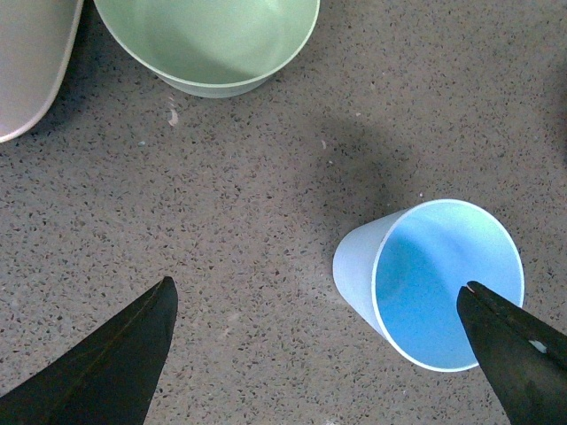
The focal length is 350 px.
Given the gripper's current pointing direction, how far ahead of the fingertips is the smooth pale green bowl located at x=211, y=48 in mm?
about 168 mm

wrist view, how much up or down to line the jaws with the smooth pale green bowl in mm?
up: 51 mm

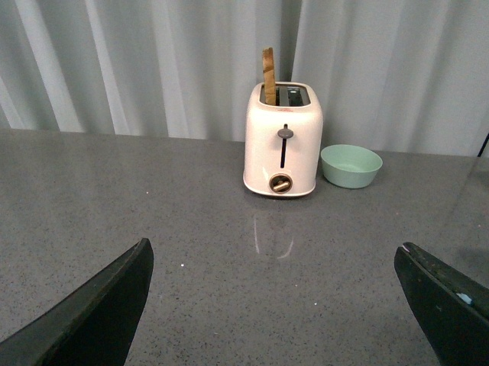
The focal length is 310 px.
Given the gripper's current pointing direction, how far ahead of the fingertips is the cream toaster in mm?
about 377 mm

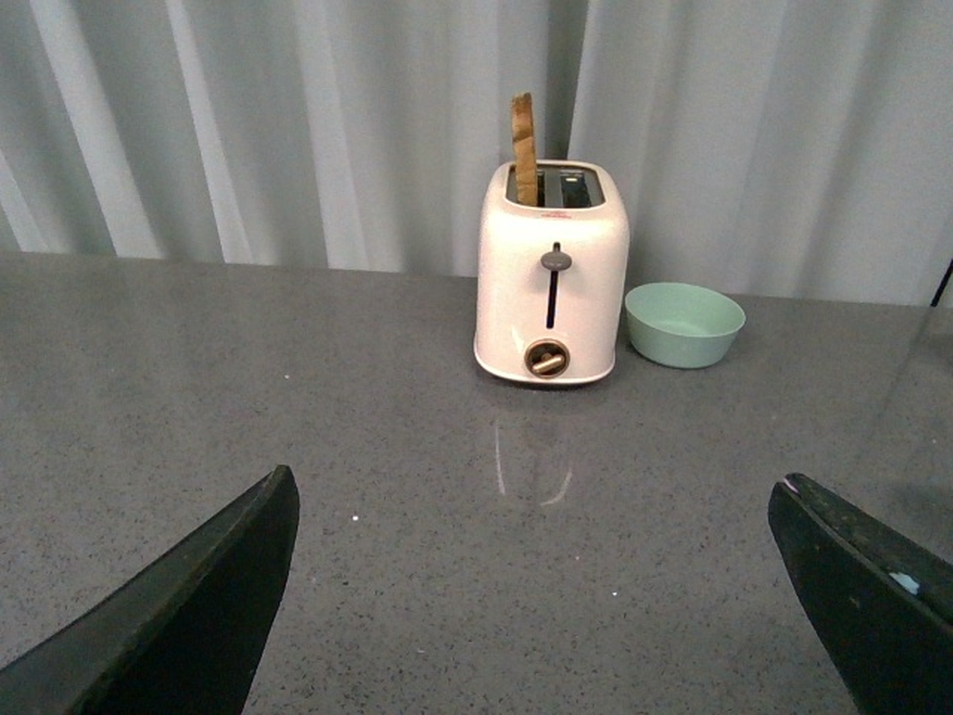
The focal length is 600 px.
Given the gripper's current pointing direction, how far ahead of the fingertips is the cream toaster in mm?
about 376 mm

